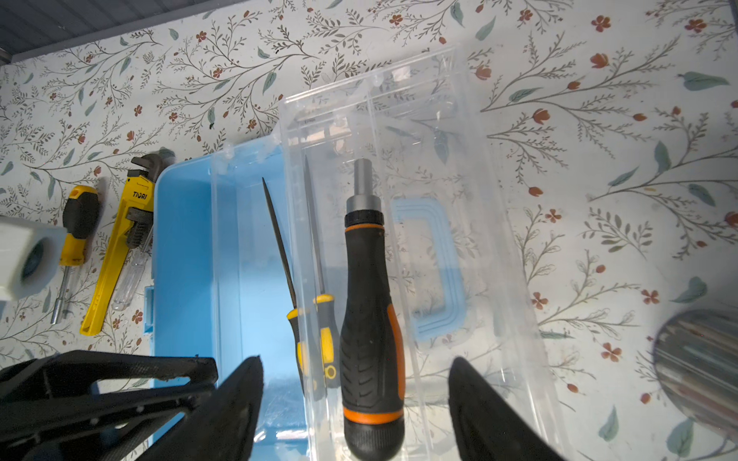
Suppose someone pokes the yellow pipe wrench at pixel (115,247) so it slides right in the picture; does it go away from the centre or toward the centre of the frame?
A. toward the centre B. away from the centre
A

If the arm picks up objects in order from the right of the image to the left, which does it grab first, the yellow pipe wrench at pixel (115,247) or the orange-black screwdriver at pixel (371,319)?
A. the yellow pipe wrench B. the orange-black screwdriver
B

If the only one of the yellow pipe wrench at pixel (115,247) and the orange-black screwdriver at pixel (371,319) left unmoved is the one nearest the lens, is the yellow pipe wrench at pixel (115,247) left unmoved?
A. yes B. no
B

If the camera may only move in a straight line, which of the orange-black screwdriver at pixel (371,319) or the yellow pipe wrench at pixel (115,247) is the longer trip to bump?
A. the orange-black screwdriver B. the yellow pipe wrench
B

